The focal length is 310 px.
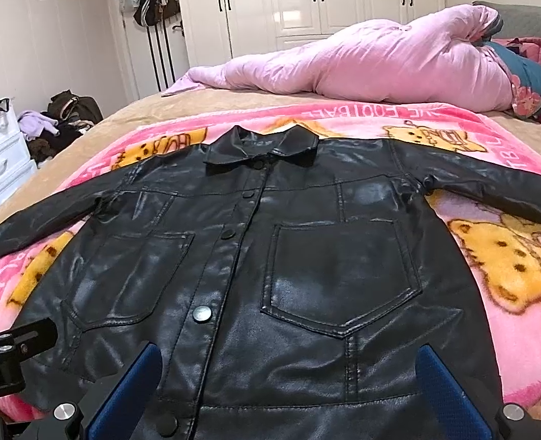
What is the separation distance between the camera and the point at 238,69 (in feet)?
4.188

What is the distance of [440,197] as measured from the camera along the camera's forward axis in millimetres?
376

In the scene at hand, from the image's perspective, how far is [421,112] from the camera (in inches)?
27.46

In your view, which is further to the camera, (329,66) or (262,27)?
(262,27)

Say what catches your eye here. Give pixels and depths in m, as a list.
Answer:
- pink quilt (368,62): 0.844 m

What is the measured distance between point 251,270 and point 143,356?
18.7 cm

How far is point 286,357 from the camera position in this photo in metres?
0.199

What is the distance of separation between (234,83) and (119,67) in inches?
100.03

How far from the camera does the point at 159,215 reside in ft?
1.366

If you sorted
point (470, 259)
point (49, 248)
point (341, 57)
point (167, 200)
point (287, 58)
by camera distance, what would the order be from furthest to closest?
point (287, 58)
point (341, 57)
point (167, 200)
point (49, 248)
point (470, 259)

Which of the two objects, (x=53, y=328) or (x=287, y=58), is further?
(x=287, y=58)

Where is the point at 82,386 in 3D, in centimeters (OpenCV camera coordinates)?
(-15.5, 12.7, 19.1)

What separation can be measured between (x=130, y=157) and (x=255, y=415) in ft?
2.060

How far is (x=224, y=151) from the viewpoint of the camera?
53.5 cm

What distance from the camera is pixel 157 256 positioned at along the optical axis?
31.9cm

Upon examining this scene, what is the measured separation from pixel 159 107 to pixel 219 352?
52.06 inches

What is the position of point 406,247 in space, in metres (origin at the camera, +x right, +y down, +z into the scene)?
(0.126, 0.023, 0.269)

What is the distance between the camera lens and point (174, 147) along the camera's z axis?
2.163 feet
